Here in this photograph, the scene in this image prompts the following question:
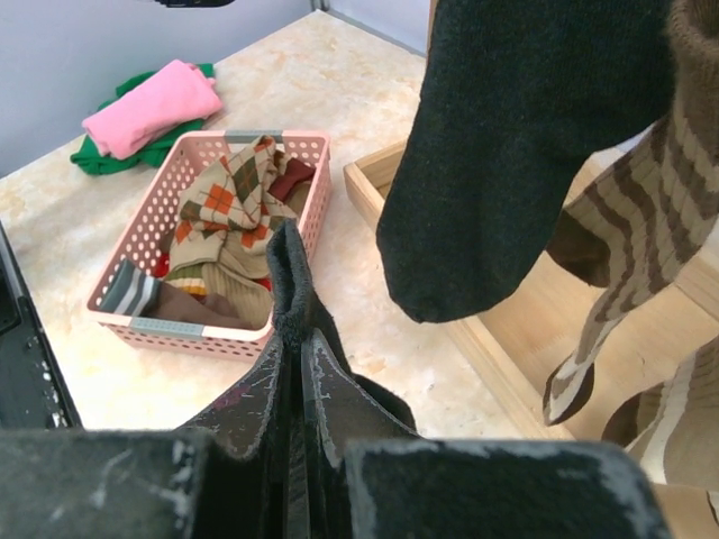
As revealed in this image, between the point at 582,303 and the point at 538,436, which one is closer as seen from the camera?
the point at 538,436

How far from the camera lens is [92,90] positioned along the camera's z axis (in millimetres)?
834

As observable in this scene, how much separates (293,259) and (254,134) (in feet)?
1.626

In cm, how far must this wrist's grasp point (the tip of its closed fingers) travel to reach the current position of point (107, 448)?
11.7

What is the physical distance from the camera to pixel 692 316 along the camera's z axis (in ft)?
1.615

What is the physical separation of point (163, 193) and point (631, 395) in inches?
21.46

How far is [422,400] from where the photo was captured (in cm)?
46.9

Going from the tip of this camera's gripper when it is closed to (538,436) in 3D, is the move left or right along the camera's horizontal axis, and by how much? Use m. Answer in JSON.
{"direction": "right", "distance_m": 0.164}

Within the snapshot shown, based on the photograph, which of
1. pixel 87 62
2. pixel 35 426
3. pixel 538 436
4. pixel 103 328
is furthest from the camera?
pixel 87 62

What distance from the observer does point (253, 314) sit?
513 millimetres

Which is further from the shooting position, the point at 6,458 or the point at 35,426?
the point at 35,426

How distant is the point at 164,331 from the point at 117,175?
0.399 m

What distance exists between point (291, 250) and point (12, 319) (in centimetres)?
57.7

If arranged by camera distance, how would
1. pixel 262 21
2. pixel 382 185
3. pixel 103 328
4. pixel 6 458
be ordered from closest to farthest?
pixel 6 458, pixel 103 328, pixel 382 185, pixel 262 21

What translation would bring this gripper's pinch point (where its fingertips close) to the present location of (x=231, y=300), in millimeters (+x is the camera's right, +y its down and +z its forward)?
(-122, 12, 376)

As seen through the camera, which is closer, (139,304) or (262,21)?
(139,304)

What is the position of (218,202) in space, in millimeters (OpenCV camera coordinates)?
(-162, -76, 543)

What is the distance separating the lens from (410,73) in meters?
0.803

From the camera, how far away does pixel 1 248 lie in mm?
652

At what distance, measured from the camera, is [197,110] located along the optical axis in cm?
74.4

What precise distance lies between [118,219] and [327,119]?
0.347 meters

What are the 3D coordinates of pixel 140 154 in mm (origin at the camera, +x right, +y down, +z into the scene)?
(-335, -177, 714)

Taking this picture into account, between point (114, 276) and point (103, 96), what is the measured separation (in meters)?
0.521

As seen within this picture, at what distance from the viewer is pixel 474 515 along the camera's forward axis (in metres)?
0.031

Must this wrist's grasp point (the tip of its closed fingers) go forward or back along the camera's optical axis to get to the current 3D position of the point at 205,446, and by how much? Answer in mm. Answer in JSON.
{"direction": "back", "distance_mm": 113}

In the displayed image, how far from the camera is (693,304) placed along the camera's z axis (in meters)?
0.500

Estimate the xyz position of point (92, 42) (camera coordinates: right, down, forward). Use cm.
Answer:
(-45.7, -39.0, 78.6)
